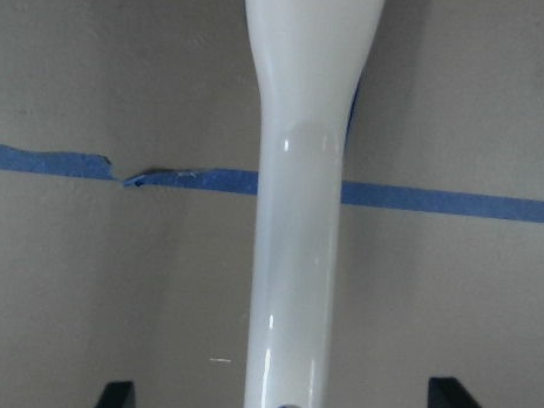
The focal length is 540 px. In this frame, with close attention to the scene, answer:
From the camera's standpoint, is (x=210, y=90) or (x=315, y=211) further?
(x=210, y=90)

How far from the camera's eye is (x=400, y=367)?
0.263 m

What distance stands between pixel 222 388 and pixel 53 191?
12.2 cm

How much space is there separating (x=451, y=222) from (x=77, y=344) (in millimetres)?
171

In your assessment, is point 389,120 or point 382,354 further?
point 382,354

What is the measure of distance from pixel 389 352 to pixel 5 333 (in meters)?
0.174

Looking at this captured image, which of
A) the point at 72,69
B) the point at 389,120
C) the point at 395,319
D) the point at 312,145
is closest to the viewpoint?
the point at 312,145

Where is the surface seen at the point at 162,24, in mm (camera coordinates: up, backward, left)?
(62, -185, 38)

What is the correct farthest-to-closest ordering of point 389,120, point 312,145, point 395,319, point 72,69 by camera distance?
point 395,319 → point 389,120 → point 72,69 → point 312,145

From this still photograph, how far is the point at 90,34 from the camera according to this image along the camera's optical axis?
0.602 feet

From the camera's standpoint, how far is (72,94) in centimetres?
19.2

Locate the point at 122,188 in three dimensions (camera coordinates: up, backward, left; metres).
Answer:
(0.006, -0.209, 0.058)

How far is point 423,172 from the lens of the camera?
0.722 feet

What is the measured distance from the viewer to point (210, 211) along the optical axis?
0.714ft

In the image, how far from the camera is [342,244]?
230 mm

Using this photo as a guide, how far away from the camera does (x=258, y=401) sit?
156mm

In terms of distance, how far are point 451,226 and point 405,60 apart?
7.5cm

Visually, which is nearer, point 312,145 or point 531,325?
point 312,145

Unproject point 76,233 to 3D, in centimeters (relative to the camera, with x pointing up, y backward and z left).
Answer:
(-1.2, -21.6, 7.9)

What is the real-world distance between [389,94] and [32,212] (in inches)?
5.73

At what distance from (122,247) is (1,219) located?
0.048m

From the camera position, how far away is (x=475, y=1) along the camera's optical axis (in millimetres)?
193

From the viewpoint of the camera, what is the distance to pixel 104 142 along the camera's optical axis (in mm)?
201
